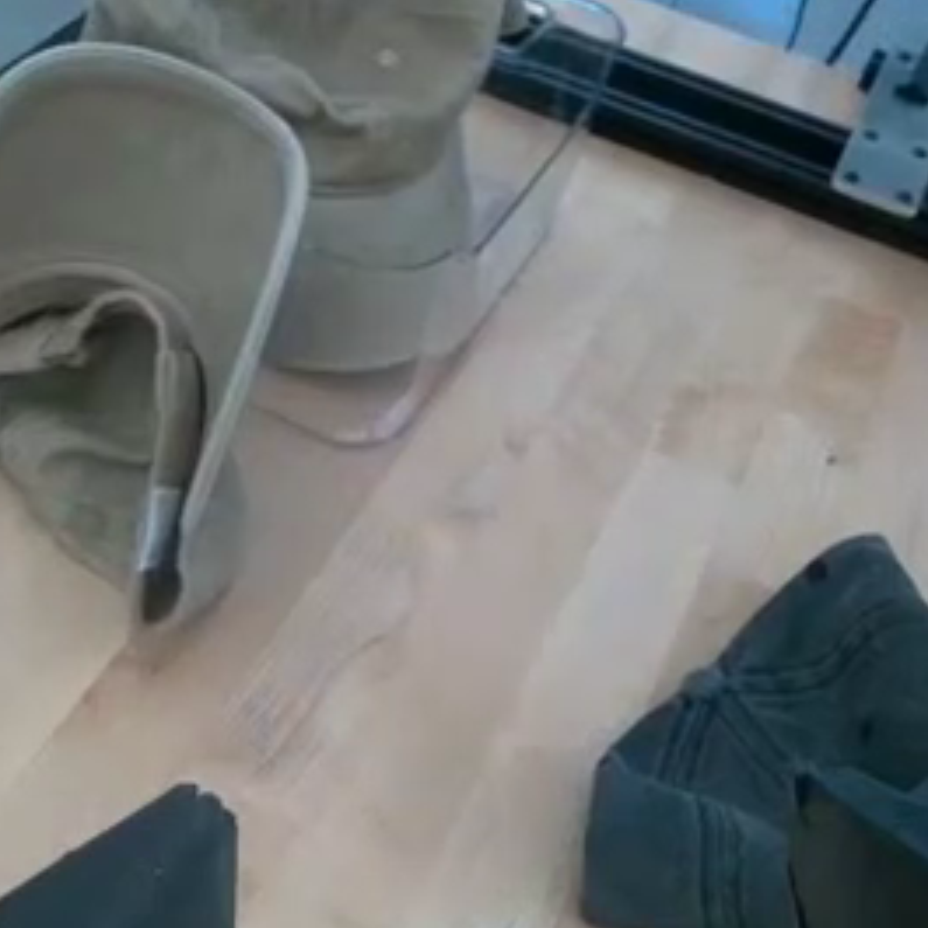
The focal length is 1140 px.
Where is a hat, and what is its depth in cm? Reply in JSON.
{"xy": [113, 225], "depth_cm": 42.6}
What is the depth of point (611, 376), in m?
0.555
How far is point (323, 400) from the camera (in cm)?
52.0
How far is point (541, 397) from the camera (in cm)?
54.0
